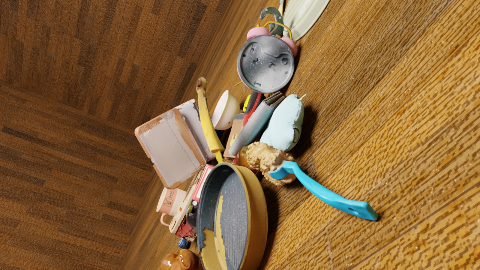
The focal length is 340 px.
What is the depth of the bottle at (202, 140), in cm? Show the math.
Endpoints: (191, 110), (211, 164)
Actual size ~ 18.4 cm
Size in the image = sqrt((211 - 191)**2 + (164 - 110)**2) = 58 px
Depth = focal length * actual size / size in the image = 340 * 18.4 / 58 = 107.9 cm
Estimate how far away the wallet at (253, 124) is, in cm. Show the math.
Endpoints: (280, 91), (232, 157)
Actual size ~ 16.1 cm
Size in the image = sqrt((280 - 232)**2 + (157 - 91)**2) = 82 px
Depth = focal length * actual size / size in the image = 340 * 16.1 / 82 = 66.8 cm
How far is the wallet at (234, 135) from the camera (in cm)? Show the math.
Endpoints: (240, 113), (228, 158)
Actual size ~ 11.6 cm
Size in the image = sqrt((240 - 228)**2 + (158 - 113)**2) = 47 px
Depth = focal length * actual size / size in the image = 340 * 11.6 / 47 = 83.9 cm
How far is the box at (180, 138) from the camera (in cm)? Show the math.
Endpoints: (159, 114), (192, 176)
Actual size ~ 18.9 cm
Size in the image = sqrt((192 - 159)**2 + (176 - 114)**2) = 70 px
Depth = focal length * actual size / size in the image = 340 * 18.9 / 70 = 91.8 cm
